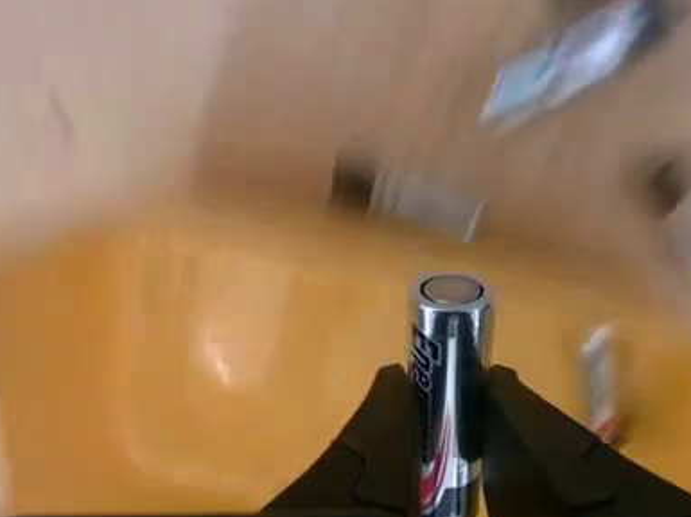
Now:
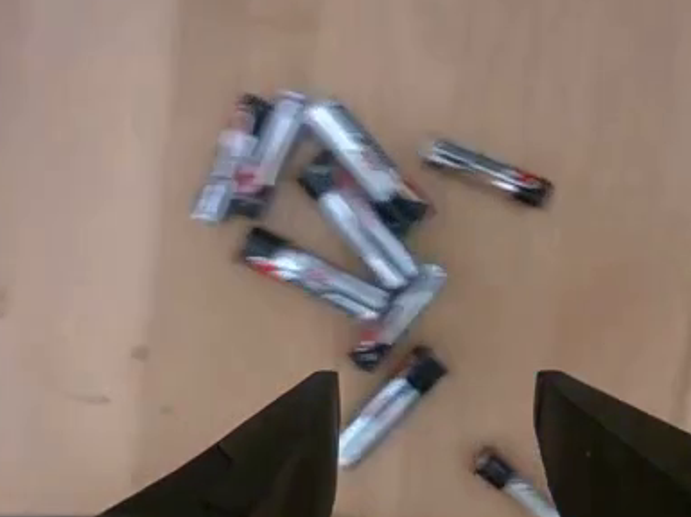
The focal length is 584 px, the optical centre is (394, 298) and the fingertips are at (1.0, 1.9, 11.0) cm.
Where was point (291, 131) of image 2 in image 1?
out of view
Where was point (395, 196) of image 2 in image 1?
out of view
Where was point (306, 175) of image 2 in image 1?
out of view
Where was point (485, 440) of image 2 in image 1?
[660, 153]
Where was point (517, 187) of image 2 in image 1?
out of view
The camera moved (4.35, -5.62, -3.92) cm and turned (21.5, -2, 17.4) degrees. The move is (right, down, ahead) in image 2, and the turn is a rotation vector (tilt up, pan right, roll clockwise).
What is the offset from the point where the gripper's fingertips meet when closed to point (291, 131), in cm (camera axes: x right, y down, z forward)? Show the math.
Match in image 1: out of view, so can't triangulate
Depth ≈ 18.4 cm
Right of the camera = (x - centre x) × depth / focal length = (291 - 394) × 18.4 / 584 = -3.2 cm
Down from the camera = (y - centre y) × depth / focal length = (131 - 298) × 18.4 / 584 = -5.3 cm
From the fingertips = (right, down, depth) - fingertips = (-3.2, -5.3, 18.4) - (1.0, 1.9, 11.0) = (-4.2, -7.2, 7.4) cm
If I closed now, would that point be between the fingertips? no
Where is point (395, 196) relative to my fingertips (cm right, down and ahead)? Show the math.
Match in image 1: out of view, so can't triangulate
Depth ≈ 18.4 cm
Right of the camera = (x - centre x) × depth / focal length = (395 - 394) × 18.4 / 584 = 0.0 cm
Down from the camera = (y - centre y) × depth / focal length = (196 - 298) × 18.4 / 584 = -3.2 cm
From the fingertips = (right, down, depth) - fingertips = (0.0, -3.2, 18.4) - (1.0, 1.9, 11.0) = (-1.0, -5.1, 7.4) cm
If I closed now, would that point be between the fingertips? no
